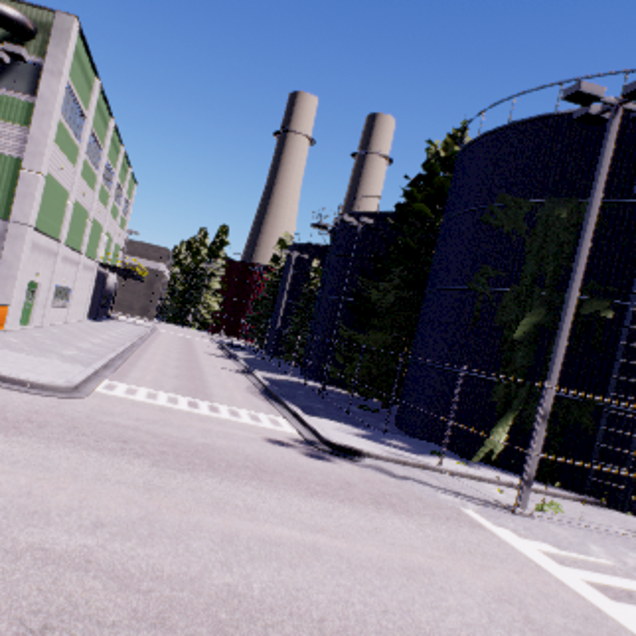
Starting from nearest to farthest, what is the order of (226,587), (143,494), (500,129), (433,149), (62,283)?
(226,587)
(143,494)
(500,129)
(433,149)
(62,283)

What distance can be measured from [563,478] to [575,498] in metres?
0.94

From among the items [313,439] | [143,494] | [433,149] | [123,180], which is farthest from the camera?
[123,180]

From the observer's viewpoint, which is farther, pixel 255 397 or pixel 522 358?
pixel 255 397

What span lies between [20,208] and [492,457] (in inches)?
902

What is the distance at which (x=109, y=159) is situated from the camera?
1879 inches

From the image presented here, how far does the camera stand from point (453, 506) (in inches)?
591

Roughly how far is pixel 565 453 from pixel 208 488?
43.5 ft

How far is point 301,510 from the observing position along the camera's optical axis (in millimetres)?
11358

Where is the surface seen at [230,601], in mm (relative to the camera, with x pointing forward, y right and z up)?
(6934, -1012, -3185)

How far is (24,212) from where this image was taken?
2829cm

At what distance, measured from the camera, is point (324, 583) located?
8.21 m

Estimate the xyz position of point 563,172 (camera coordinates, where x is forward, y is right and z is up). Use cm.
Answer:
(2206, 792, 474)

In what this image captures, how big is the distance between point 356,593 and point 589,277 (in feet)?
51.4

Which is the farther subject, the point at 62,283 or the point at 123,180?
the point at 123,180

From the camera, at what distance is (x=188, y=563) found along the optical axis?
25.1 ft

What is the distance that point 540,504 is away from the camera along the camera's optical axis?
16289 millimetres

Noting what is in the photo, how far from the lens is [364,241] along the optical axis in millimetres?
43910

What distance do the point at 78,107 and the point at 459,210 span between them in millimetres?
21785

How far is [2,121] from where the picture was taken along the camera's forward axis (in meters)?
28.2

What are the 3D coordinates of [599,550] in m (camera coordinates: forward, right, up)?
(13.93, 5.80, -4.89)

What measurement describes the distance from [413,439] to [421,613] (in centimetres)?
1575

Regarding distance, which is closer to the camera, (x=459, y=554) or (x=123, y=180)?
(x=459, y=554)
